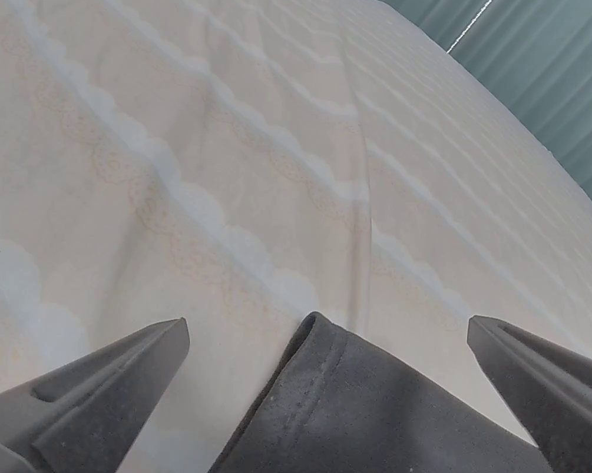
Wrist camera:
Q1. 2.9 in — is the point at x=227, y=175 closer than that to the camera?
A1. No.

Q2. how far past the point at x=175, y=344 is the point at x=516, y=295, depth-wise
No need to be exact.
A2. About 5 in.

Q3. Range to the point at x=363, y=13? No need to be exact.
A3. About 23 in.

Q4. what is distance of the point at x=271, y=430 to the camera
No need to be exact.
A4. About 4 in.

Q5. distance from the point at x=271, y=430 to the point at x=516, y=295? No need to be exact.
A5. About 9 in.

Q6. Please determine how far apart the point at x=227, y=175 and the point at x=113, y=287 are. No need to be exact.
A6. About 3 in.

